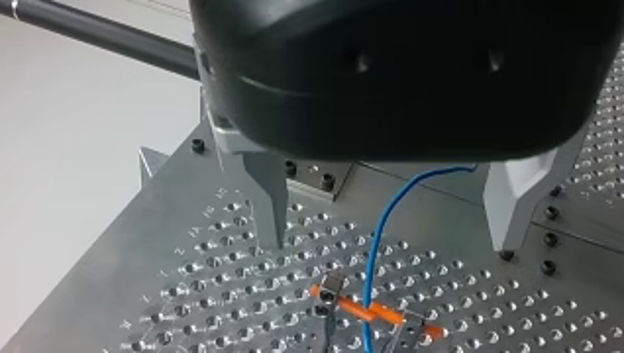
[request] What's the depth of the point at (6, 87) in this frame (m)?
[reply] The point at (6, 87) sits about 1.684 metres away.
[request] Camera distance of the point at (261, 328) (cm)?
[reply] 34.7 centimetres.
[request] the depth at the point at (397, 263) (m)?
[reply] Close to 0.401 metres.
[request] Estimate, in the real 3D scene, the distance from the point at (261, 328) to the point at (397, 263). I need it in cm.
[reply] Close to 10.6 centimetres.
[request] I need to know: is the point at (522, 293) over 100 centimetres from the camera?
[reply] No.
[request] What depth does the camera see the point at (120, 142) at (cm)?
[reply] Roughly 157.0 centimetres from the viewpoint.
